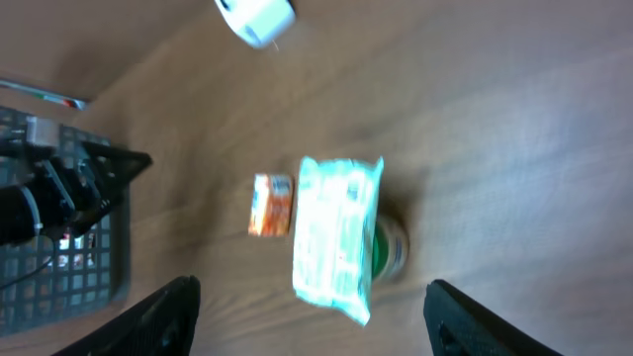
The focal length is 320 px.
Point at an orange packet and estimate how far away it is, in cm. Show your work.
Position in the image: (271, 208)
Edges: (267, 236), (275, 175)
Span in pixels = √((275 − 267)² + (236 − 175)²) = 62 px
Actual span ≈ 7.7 cm
Depth = focal length × actual span / span in pixels = 320 × 7.7 / 62 = 39.7 cm
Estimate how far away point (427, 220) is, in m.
0.333
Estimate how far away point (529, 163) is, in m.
0.289
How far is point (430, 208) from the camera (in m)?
0.333
